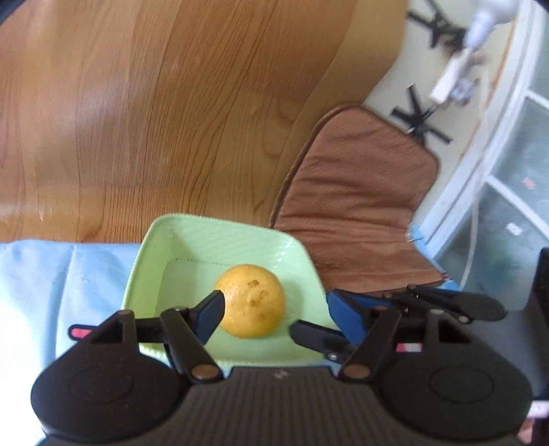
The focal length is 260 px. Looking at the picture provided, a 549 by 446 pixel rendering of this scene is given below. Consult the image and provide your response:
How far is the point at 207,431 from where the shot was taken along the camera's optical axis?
39 mm

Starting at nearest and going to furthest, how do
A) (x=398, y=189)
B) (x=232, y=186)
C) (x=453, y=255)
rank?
(x=232, y=186)
(x=398, y=189)
(x=453, y=255)

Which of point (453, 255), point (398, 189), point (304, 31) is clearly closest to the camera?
point (304, 31)

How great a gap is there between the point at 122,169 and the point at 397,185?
0.45 m

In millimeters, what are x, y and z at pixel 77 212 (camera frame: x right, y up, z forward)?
(-261, 30, 247)

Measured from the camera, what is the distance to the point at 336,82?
0.27 meters

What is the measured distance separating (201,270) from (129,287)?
0.12 meters

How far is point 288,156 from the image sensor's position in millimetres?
344

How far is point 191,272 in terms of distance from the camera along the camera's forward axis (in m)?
0.27

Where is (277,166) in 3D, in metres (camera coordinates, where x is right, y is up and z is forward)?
(-0.007, 0.097, 0.350)

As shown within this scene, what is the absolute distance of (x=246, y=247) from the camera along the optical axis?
11.80 inches

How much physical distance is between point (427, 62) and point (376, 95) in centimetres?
13.4

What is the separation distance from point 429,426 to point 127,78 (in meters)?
0.31

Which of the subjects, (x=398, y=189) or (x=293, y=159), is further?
(x=398, y=189)

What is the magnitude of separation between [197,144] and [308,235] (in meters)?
0.22

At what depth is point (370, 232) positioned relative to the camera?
48.6 cm

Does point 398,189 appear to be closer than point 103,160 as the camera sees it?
No

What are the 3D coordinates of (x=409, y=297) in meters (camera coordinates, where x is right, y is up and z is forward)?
(0.091, -0.043, 0.162)

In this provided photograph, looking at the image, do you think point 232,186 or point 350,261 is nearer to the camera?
point 232,186

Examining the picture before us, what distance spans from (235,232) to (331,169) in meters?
0.17

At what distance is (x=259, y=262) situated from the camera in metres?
0.31

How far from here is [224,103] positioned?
0.830 feet

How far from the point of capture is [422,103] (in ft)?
1.19
